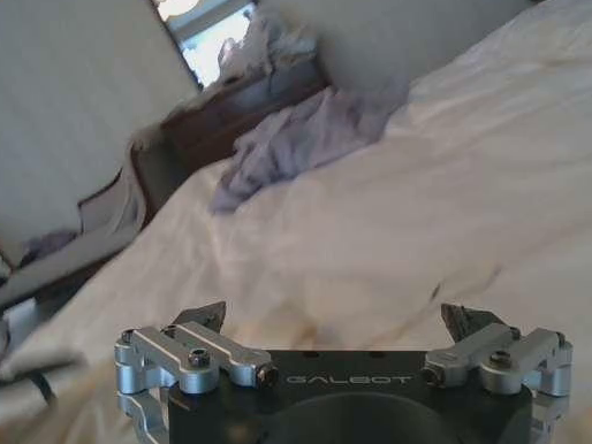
(1) How far from the camera would you say point <119, 104> is (m)?
Solution: 3.52 meters
(2) So how far away from us is point <313, 305> in this picture (m)?
Solution: 0.46 meters
(3) what is distance between point <422, 63> and point <54, 176>
Use m.
Solution: 3.08 meters
(4) Determine the distance from point <378, 211> to point <13, 111>. Use m.
Solution: 3.95 meters
(5) How far is point <54, 176> from where the picture was taken (m)?
Solution: 3.80 meters
(6) distance from camera to point <422, 63> (m)?
Solution: 3.21 meters
(7) Point <126, 67> further away than point <378, 211>? Reply YES or NO.
Solution: YES
(8) What's the straight distance from point <119, 104> over to point <313, 305> (m)?
Solution: 3.51 meters
